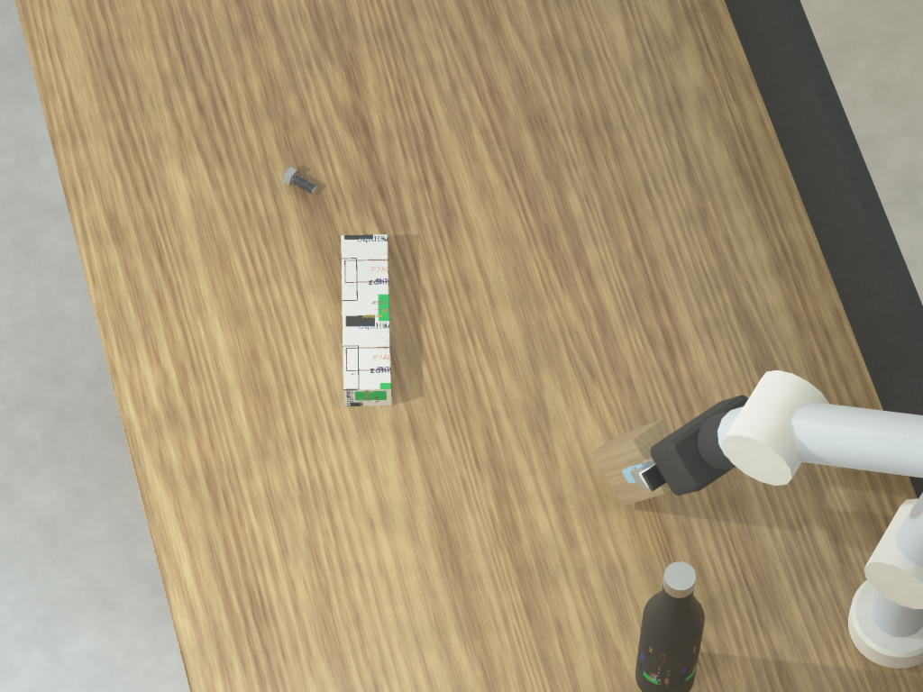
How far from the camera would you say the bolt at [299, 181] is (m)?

3.47 metres or so.

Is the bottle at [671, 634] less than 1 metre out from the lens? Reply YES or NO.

NO.

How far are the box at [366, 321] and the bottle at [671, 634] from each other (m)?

0.52 metres

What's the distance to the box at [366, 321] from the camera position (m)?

Depth: 3.36 metres.

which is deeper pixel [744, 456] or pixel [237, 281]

That's pixel [237, 281].

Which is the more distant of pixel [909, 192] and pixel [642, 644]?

Pixel [909, 192] is farther.

